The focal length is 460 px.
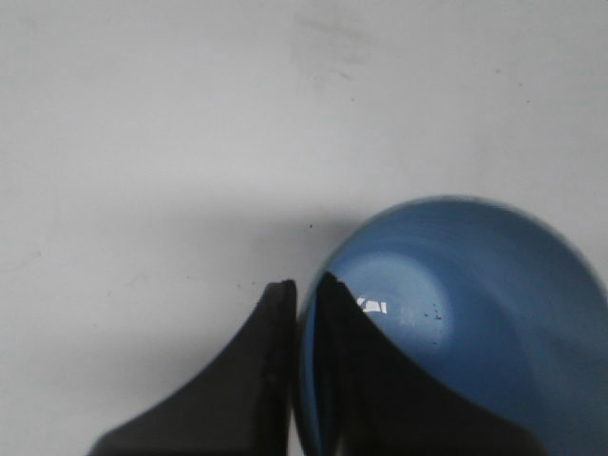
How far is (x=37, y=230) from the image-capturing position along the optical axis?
0.200 meters

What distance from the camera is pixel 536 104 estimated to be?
230 millimetres

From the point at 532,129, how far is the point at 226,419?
0.216m

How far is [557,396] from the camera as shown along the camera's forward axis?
0.506 feet

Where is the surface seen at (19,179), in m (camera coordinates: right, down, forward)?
(-0.122, -0.012, 0.200)

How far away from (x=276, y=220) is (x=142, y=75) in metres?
0.089

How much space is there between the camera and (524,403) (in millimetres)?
160

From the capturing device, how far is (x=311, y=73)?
8.60 inches

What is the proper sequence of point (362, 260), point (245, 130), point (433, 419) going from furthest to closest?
point (245, 130), point (362, 260), point (433, 419)

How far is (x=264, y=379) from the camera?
0.244 ft

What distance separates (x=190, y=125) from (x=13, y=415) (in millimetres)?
142

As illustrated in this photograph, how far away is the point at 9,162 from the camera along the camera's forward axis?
200mm

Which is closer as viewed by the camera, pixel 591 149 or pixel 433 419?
pixel 433 419

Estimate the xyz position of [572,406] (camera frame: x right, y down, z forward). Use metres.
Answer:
(0.085, 0.064, 0.150)

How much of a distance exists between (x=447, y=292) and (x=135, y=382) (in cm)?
13.7

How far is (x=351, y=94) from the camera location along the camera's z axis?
0.220 meters

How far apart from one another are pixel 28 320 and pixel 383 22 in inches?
8.13

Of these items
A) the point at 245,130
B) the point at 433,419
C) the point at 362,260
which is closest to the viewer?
the point at 433,419

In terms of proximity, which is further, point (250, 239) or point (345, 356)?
point (250, 239)

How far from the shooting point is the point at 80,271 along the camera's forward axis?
201 millimetres

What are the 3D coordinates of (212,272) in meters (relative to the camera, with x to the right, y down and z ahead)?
(-0.041, 0.029, 0.207)

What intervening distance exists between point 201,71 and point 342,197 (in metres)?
0.086

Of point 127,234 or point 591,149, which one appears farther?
point 591,149
